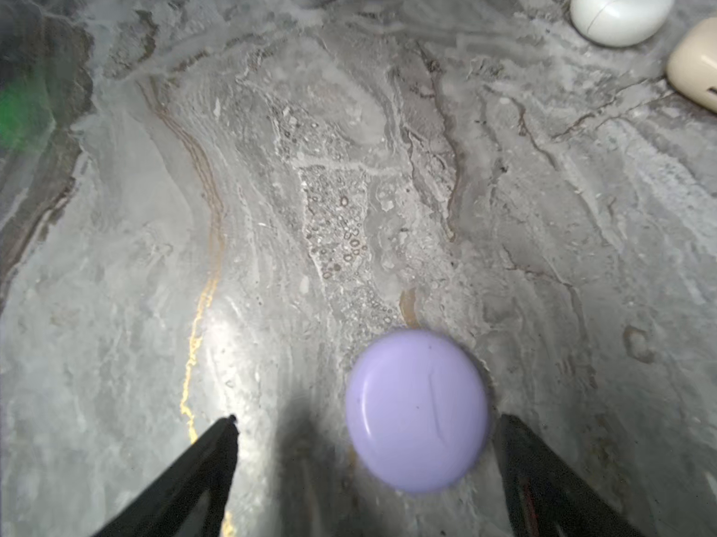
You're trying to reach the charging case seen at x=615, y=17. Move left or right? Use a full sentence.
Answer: The charging case seen at x=615, y=17 is positioned to the gripper's right.
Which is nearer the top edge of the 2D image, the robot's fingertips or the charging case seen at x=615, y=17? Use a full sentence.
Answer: The charging case seen at x=615, y=17 is closer to the top edge than the robot's fingertips.
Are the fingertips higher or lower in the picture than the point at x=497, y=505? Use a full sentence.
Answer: The fingertips are higher in the picture.
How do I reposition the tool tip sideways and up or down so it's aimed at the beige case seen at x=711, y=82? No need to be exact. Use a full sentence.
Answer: The alignment correction needed for the beige case seen at x=711, y=82 in the gripper's frame is 0.17 meters right and 0.09 meters up.
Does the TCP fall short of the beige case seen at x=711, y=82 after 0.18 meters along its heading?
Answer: no
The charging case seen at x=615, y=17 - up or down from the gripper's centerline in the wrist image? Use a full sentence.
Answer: The gripper, to aim squarely at the charging case seen at x=615, y=17, must move in the image up.
